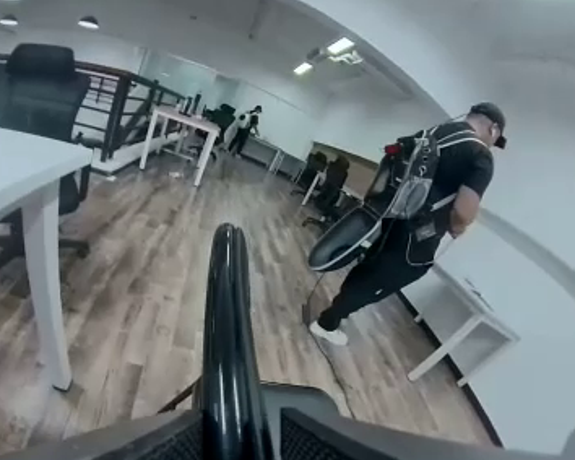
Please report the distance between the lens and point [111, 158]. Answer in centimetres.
Somewhere near 241.4 cm.
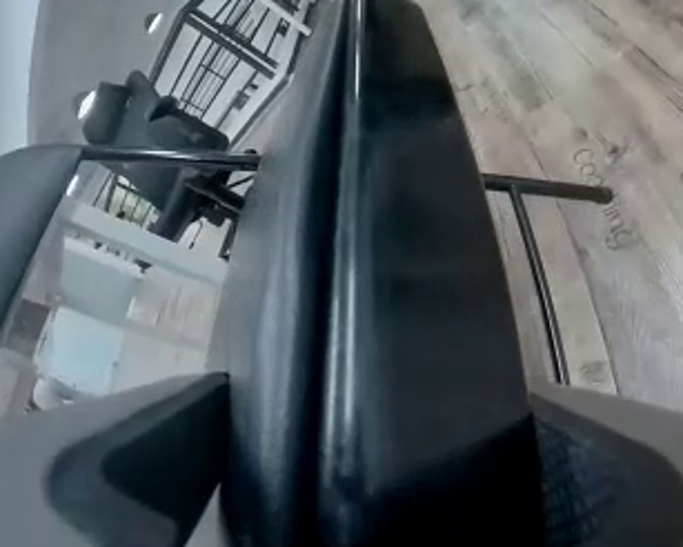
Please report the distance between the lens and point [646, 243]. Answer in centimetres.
Somewhere near 39.7 cm.
